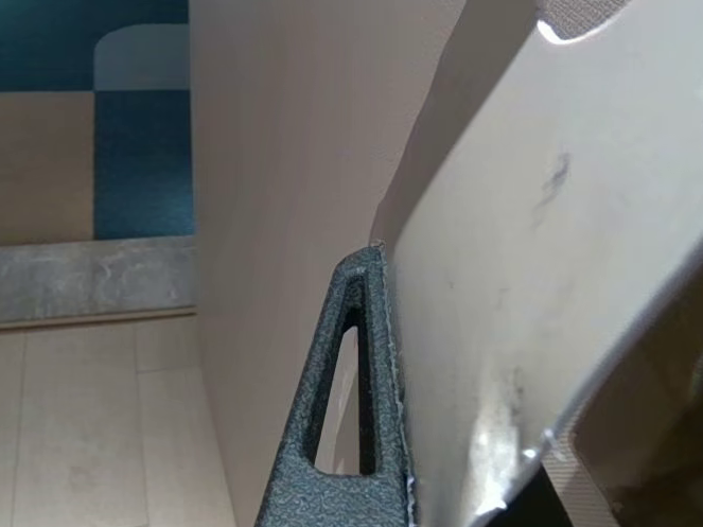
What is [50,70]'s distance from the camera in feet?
6.579

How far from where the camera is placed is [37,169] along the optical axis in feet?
5.394

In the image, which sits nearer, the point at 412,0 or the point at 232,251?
the point at 412,0

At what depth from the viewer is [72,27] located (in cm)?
222.9

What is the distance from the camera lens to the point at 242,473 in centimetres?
86.3

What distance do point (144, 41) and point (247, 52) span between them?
1795 millimetres

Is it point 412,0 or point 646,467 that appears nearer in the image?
point 646,467

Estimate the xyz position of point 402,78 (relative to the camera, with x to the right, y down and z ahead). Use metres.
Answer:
(0.019, -0.071, 0.268)

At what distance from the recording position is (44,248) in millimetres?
1415

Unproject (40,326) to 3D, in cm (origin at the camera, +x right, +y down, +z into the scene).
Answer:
(-59.1, 11.9, 126.4)

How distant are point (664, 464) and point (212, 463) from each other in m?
1.039

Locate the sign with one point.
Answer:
[574,222]

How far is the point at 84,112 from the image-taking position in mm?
1853

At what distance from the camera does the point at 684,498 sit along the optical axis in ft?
0.420

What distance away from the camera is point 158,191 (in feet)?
5.316

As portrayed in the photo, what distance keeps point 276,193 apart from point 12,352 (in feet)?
3.039

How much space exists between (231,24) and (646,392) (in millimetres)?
599
